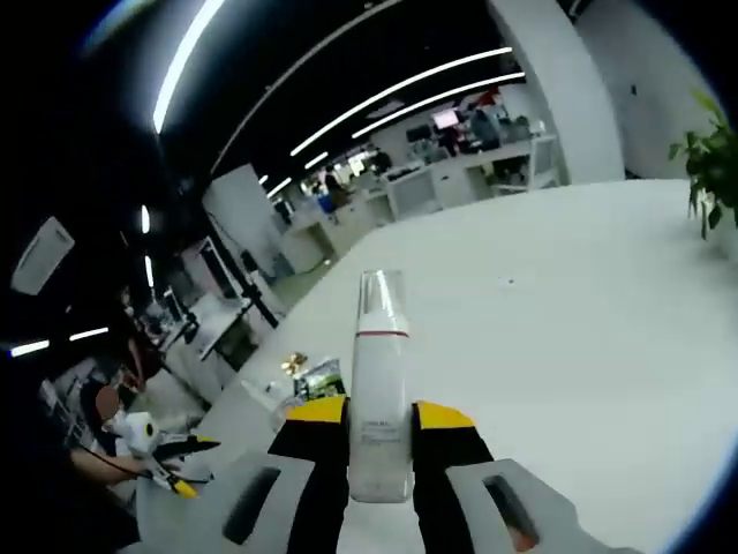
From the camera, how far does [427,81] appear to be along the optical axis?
3.832m

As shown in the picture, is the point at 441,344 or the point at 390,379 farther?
the point at 441,344

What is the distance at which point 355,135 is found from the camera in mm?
4906

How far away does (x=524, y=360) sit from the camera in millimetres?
286

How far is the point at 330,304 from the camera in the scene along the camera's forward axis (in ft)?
2.359

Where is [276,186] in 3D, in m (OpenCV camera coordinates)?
(-2.523, -2.361, 4.930)

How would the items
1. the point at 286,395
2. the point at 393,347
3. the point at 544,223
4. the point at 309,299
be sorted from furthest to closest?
the point at 309,299
the point at 544,223
the point at 286,395
the point at 393,347

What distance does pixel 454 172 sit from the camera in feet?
6.623

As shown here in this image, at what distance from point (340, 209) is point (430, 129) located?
3.469m

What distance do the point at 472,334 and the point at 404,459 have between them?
1.065 feet

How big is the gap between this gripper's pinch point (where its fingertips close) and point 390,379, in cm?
3.2

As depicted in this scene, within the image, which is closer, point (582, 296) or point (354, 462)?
point (354, 462)

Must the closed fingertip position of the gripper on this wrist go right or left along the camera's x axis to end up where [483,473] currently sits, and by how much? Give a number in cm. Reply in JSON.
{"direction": "right", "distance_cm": 1.8}

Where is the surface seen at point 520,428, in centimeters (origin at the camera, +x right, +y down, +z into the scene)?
(15.7, 16.2, 21.3)

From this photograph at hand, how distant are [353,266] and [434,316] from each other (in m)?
0.508

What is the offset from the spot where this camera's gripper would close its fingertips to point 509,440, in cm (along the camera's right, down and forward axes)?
(13.0, 11.8, 8.1)

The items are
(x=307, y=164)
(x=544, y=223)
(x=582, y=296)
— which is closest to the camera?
(x=582, y=296)

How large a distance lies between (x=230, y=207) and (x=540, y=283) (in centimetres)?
488.4

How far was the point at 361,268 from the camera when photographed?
2.778 feet

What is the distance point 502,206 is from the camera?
0.769 meters

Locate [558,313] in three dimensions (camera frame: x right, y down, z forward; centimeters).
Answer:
(27.8, 4.1, 31.4)

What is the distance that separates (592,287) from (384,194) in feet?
8.014

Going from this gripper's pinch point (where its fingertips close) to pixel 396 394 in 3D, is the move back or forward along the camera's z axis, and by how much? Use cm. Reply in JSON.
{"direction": "back", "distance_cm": 3.0}

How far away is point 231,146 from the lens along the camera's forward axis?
3.039m

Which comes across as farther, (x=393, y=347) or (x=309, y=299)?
(x=309, y=299)

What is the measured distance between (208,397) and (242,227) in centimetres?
340.0

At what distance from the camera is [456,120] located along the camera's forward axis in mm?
3983
